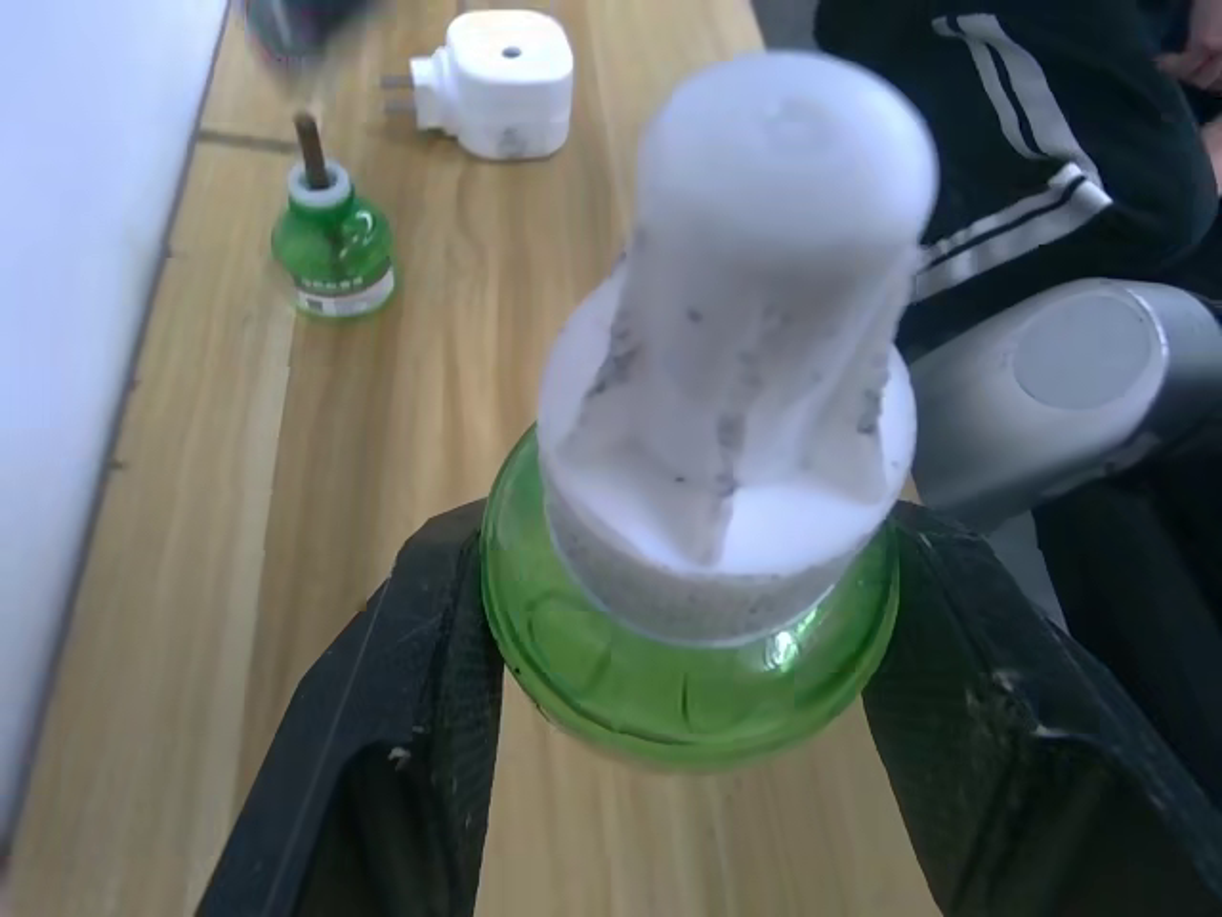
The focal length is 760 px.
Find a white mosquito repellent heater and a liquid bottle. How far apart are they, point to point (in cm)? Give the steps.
White mosquito repellent heater: at (501, 79), depth ≈ 31.0 cm
Liquid bottle: at (335, 239), depth ≈ 26.2 cm
Offset across the image ≈ 9.5 cm
Depth offset = 31.0 - 26.2 = 4.8 cm
Total distance = √(offset across the image² + depth offset²) = √(9.5² + 4.8²) = 10.6 cm
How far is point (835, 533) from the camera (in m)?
0.057
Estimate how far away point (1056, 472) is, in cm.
34.8
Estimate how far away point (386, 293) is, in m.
0.296
